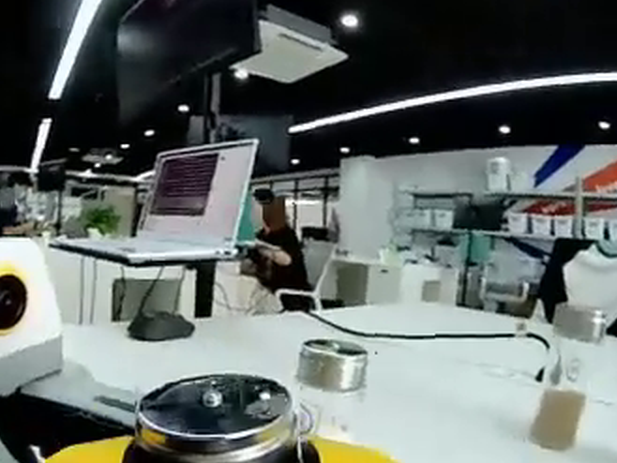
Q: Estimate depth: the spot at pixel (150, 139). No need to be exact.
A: 511 cm.
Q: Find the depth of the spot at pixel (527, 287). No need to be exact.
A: 403 cm.
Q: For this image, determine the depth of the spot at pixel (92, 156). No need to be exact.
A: 508 cm.
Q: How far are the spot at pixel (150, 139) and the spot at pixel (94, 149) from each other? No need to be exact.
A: 90 cm.
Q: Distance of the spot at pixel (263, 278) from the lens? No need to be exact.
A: 243 cm.
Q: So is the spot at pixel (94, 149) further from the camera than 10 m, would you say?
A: No.
